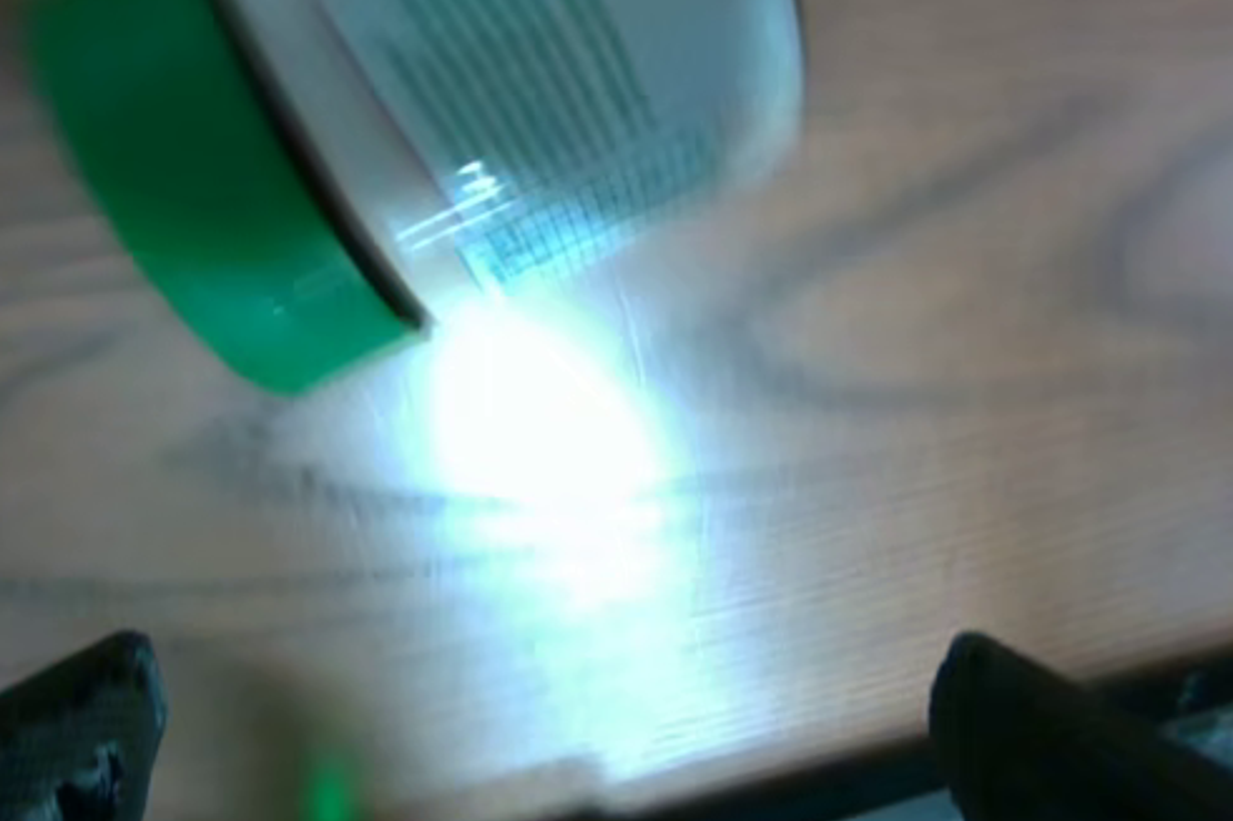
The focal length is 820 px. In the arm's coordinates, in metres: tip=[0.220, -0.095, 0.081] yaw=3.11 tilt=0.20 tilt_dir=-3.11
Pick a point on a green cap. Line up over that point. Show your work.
Green cap: pixel (209, 174)
Spot straight below the gripper: (453, 359)
Error right in the image ≈ -0.031 m
Error up in the image ≈ 0.054 m
Image right, in the arm's axes = (cos(yaw), sin(yaw)) = (cos(3.11), sin(3.11)) = (-1.000, 0.032)
Image up, in the arm's axes = (-sin(yaw), cos(yaw)) = (-0.032, -1.000)
Move = error right × image right + error up × image up = -0.031 × (-1.000, 0.032) + 0.054 × (-0.032, -1.000) = (0.029, -0.055) m
Goal = tip + move = (0.220, -0.095) + (0.029, -0.055) = (0.249, -0.150) m
Distance to move = √(0.029² + (-0.055)²) = 0.062 m
Lined up before moving (within 0.02 m)? 0.062 ≥ 0.02, so no
